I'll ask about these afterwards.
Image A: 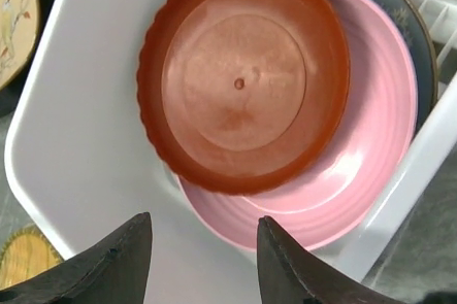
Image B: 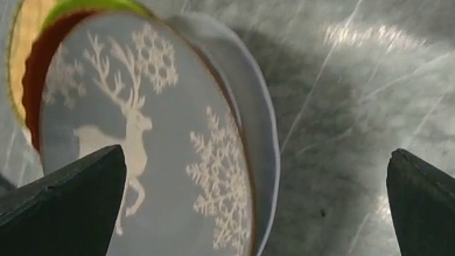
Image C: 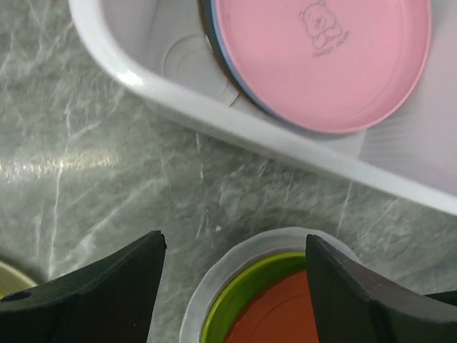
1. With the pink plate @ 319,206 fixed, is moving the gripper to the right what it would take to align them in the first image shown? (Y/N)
Y.
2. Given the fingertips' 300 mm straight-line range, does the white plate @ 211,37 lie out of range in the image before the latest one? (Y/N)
N.
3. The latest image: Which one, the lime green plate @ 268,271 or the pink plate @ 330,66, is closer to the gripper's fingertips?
The lime green plate.
